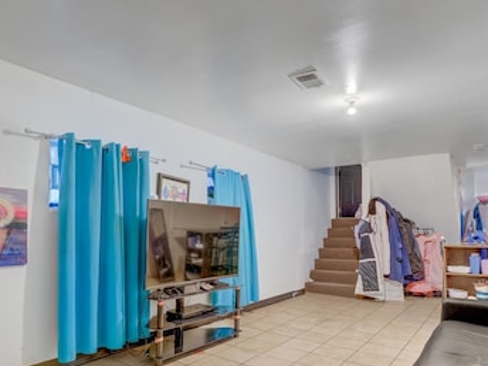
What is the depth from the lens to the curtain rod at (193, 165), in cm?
435.9
